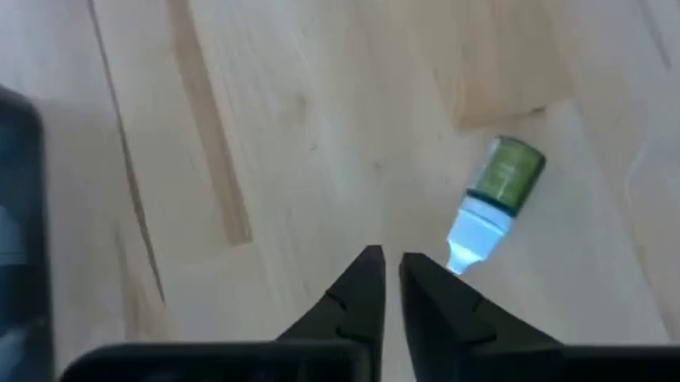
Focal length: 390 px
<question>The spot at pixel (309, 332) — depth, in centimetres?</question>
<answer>About 6.1cm</answer>
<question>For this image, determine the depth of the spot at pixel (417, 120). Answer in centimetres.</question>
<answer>About 16.8cm</answer>
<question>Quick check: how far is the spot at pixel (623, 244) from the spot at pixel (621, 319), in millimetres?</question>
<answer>About 28mm</answer>
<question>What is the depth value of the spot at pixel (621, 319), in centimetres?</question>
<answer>About 13.9cm</answer>
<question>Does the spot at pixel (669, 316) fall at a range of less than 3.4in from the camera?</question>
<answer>No</answer>
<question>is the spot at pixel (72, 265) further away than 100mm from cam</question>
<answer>Yes</answer>
